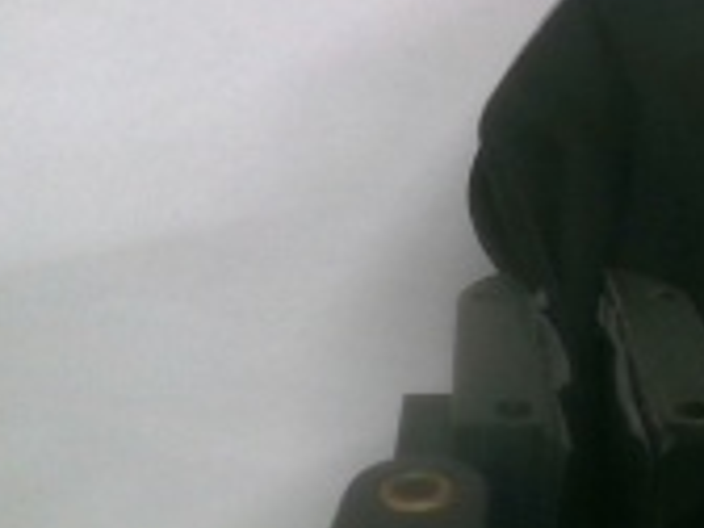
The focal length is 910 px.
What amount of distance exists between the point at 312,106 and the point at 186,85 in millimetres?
20

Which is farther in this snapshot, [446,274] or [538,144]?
[446,274]

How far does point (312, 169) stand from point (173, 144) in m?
0.02

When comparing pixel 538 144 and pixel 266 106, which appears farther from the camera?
pixel 266 106

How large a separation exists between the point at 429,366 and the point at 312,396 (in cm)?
1.8

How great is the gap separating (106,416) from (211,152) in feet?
0.14

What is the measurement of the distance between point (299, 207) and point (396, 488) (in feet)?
0.26

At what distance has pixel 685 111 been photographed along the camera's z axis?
0.14 metres

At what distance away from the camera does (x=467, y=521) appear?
67 mm

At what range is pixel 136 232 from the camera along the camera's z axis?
14.1cm

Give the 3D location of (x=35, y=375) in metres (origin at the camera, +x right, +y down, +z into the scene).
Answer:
(-0.043, 0.016, 0.132)

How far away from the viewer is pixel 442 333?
14.1cm

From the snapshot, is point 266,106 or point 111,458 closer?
point 111,458

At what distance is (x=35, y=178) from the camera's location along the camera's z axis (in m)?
0.14

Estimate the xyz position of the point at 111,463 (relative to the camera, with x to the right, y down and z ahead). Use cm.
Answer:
(-3.2, 2.7, 12.9)

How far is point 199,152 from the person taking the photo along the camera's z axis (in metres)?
0.15

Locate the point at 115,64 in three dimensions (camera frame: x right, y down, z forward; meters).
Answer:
(-0.037, -0.031, 0.151)

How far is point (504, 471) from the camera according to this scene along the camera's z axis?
0.252ft

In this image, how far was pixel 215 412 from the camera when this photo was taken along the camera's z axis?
0.13 meters

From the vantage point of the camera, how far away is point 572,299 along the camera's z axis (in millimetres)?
109

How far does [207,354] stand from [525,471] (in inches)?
2.74
